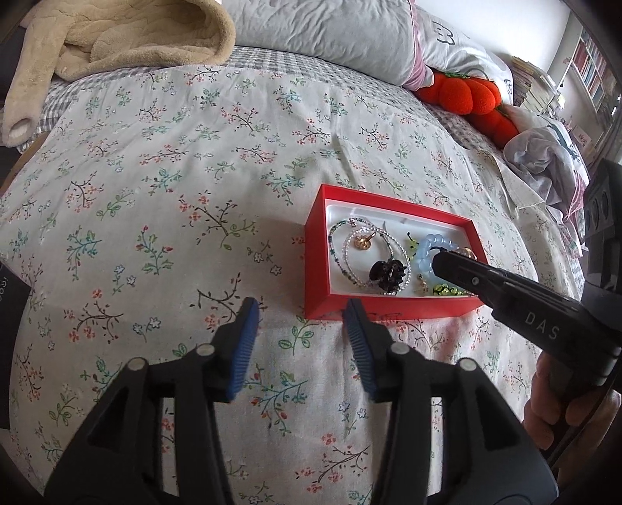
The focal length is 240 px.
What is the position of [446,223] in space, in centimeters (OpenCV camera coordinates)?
(15.1, -2.2, 21.4)

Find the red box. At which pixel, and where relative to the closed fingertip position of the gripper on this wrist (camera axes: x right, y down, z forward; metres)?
[317, 268], offset (0.012, -0.018, 0.034)

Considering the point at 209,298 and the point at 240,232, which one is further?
the point at 240,232

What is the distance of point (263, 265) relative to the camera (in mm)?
193

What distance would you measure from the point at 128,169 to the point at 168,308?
0.170 m

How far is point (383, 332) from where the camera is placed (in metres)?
0.086

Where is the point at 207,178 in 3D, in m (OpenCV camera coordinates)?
(-0.097, -0.069, 0.229)

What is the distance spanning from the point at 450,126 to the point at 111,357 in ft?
2.757

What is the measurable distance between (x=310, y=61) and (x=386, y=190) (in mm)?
449

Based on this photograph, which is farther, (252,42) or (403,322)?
(252,42)

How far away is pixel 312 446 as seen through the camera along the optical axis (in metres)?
0.127

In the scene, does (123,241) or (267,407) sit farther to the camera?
(123,241)

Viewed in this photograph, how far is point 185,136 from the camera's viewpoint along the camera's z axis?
270 millimetres

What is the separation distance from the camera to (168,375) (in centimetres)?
6.3

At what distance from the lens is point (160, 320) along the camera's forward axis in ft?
0.475

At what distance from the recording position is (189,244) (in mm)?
186

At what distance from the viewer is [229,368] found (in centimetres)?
6.8

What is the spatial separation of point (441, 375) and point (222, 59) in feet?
1.560
